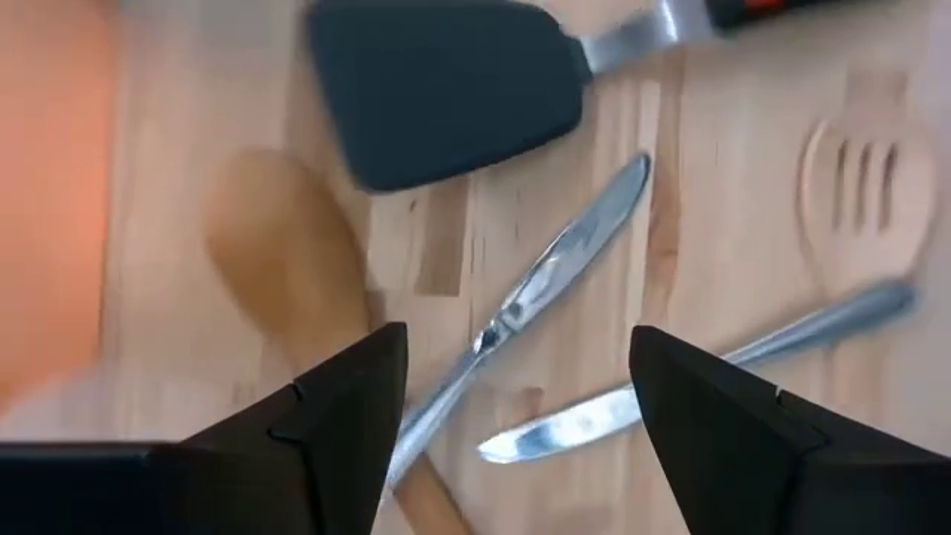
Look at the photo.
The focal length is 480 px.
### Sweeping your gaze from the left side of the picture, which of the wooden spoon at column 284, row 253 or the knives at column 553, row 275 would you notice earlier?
the wooden spoon

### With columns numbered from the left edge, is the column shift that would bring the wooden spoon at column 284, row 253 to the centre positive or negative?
positive

